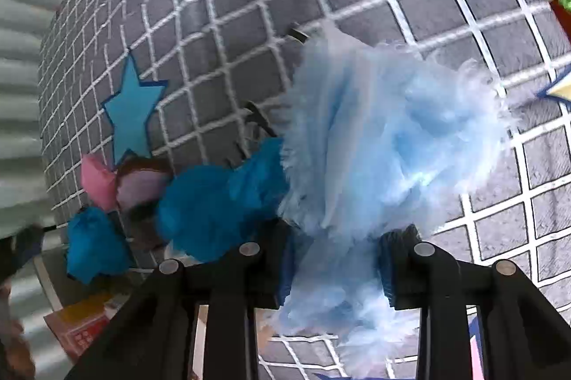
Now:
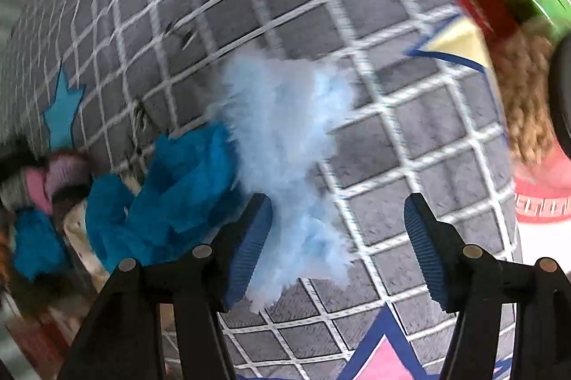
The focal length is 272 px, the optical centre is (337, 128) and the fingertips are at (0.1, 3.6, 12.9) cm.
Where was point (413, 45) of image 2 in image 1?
[543, 88]
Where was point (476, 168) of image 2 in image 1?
out of view
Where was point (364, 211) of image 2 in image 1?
[486, 231]
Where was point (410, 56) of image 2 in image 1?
[539, 98]
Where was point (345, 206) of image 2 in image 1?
[473, 227]
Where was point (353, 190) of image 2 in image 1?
[482, 213]
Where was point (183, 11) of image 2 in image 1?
[309, 13]
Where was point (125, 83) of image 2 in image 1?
[229, 86]
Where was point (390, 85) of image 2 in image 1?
[523, 123]
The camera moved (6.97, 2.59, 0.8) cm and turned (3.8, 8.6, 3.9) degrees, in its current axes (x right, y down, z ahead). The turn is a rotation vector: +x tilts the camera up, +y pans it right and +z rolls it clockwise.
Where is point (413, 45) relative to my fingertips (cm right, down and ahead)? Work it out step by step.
In image 1: (543, 88)
Lens distortion: too large to triangulate
Estimated depth: about 15.8 cm
Right of the camera: about 4.7 cm
Down from the camera: about -5.1 cm
Offset = (right, down, depth) - fingertips = (4.7, -5.1, 15.8) - (0.1, 3.6, 12.9) = (4.6, -8.7, 2.9) cm
Between the fingers? no
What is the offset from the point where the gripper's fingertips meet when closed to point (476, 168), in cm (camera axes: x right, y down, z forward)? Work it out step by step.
In image 1: out of view, so can't triangulate
Estimated depth: about 15.4 cm
Right of the camera: about 8.7 cm
Down from the camera: about 2.6 cm
Offset = (right, down, depth) - fingertips = (8.7, 2.6, 15.4) - (0.1, 3.6, 12.9) = (8.6, -1.0, 2.5) cm
Between the fingers? no
